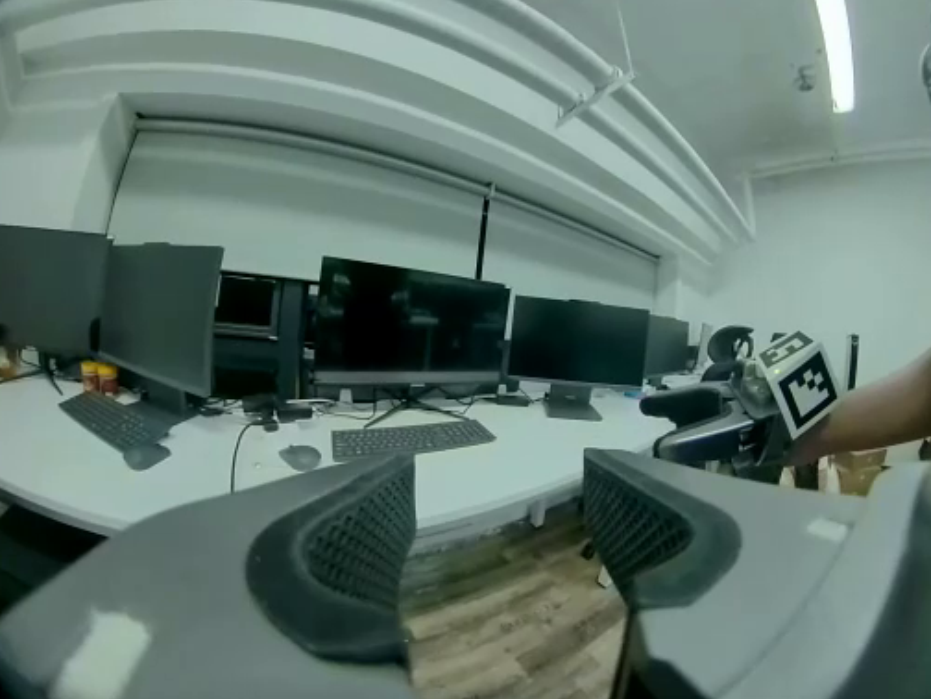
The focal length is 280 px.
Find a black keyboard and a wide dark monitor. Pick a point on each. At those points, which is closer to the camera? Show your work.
Black keyboard: pixel (350, 444), depth ~ 57.8 cm
Wide dark monitor: pixel (386, 326), depth ~ 78.7 cm
Depths: 57.8 < 78.7
Answer: black keyboard
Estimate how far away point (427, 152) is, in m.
1.12
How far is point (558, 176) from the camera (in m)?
1.41
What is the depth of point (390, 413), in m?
0.83
